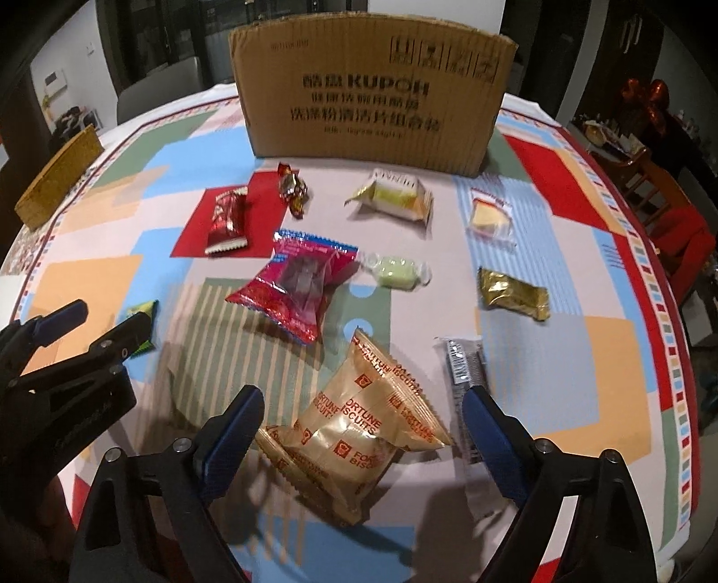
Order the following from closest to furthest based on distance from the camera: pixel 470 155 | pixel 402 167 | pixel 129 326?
pixel 129 326, pixel 470 155, pixel 402 167

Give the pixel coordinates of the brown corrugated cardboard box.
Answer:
(373, 89)

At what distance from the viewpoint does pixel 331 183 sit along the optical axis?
228mm

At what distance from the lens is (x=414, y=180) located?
0.632ft

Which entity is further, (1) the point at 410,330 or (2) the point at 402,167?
(2) the point at 402,167

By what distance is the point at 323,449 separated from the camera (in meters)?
0.102

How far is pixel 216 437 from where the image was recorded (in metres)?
0.070

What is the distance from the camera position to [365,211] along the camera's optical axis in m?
0.211

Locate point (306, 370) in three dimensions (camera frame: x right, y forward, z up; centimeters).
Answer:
(-3.2, 15.2, -3.5)

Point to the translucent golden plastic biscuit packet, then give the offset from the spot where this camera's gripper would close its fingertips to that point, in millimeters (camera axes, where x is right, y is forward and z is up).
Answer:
(354, 431), offset (-5, -28, -11)

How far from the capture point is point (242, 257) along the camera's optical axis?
188mm

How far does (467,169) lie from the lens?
0.230 m

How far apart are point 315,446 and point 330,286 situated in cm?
10.3

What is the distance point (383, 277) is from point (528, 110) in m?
0.605

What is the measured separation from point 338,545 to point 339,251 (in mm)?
171

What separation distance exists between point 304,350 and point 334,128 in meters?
0.197

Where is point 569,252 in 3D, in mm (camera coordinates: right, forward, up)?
(192, 202, 53)

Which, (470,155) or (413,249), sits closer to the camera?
(413,249)

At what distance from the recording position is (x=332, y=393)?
0.114m
